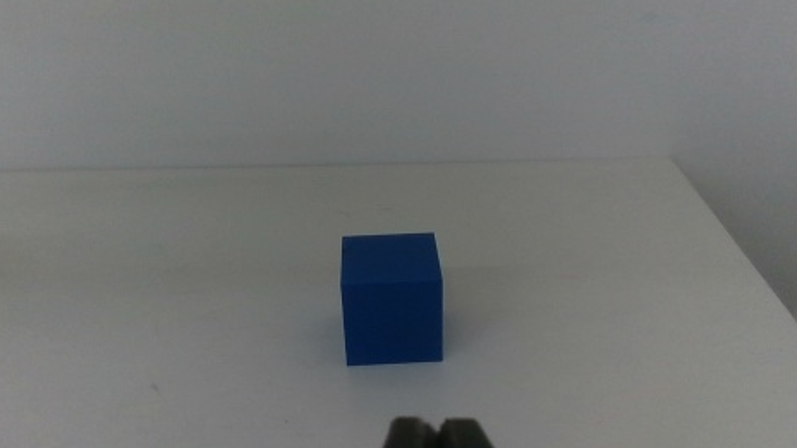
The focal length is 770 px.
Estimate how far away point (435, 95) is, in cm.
63.2
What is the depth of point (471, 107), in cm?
63.6
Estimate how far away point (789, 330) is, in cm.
42.0
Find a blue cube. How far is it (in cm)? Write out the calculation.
Pixel: (392, 301)
Endpoints: (389, 234), (395, 362)
Size in pixels = √((395 − 389)² + (362 − 234)²) = 128 px
Actual size ≈ 6.9 cm
Distance from the camera = focal length × actual size / size in pixels = 770 × 6.9 / 128 = 41.5 cm
